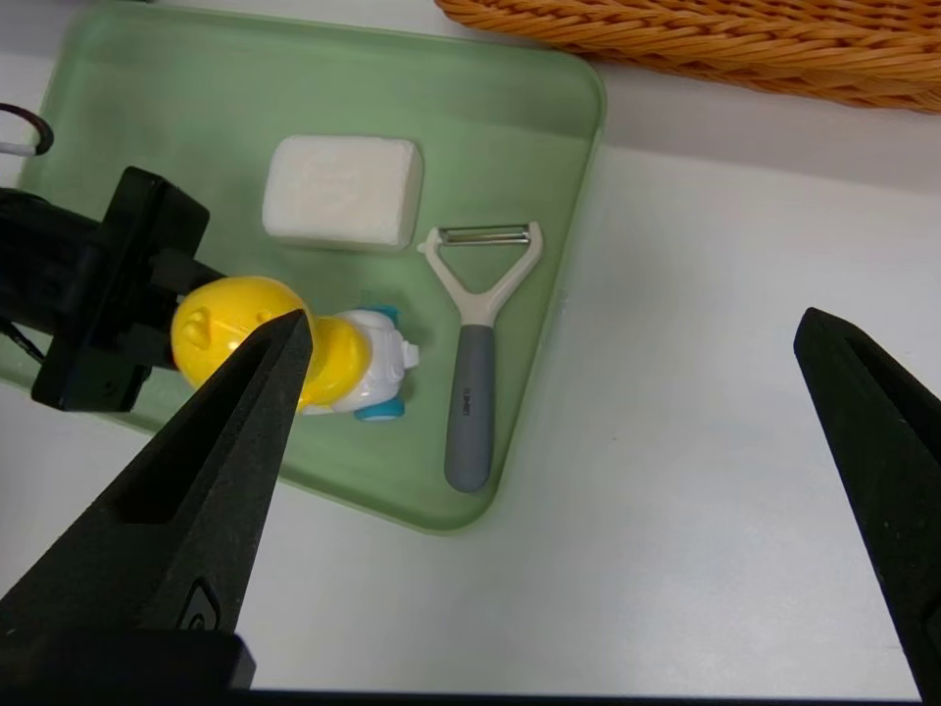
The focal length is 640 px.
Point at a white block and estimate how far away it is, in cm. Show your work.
Location: (345, 179)
Edges: (267, 184), (419, 197)
Size in pixels = √((419 - 267)² + (197 - 184)²) = 153 px
Real size ≈ 8.8 cm
Depth = focal length · real size / size in pixels = 640 · 8.8 / 153 = 36.8 cm
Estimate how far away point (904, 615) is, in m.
0.08
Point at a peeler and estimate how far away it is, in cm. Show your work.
Location: (471, 413)
Edges: (479, 228), (493, 447)
Size in pixels = √((493 - 479)² + (447 - 228)²) = 219 px
Real size ≈ 12.0 cm
Depth = focal length · real size / size in pixels = 640 · 12.0 / 219 = 35.1 cm
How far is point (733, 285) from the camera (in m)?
0.32
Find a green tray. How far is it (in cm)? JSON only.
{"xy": [188, 86], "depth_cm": 41.7}
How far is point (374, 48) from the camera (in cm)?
38.6
